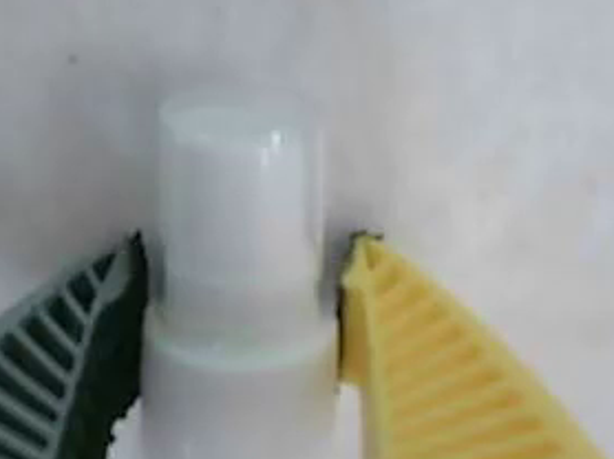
what is distance of the spot at (612,215) to the camera
approx. 145mm

Quick one: depth of the spot at (482,76)?
approx. 136mm

Camera-to-spot at (363,133) range?
approx. 138mm

Kindly provide the distance between the spot at (18,133) and the spot at (407,246).
approx. 57mm

Report the depth value at the spot at (12,36).
approx. 129mm

Measure how far the spot at (12,36) and the spot at (612,215) are from each other.
approx. 87mm

What is the depth value of the spot at (407,246)?
approx. 146mm

Quick one: depth of the spot at (76,182)?
approx. 139mm

